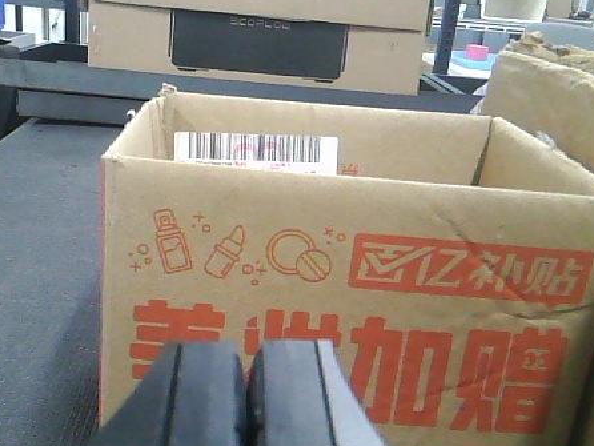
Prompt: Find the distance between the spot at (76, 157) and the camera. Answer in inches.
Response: ~29.9 in

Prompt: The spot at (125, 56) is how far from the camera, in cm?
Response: ~89.3 cm

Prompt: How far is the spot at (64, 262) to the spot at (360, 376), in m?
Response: ~0.306 m

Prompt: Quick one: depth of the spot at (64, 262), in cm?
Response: ~50.6 cm

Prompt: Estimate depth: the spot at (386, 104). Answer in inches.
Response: ~36.8 in

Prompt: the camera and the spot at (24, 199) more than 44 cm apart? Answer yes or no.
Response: yes

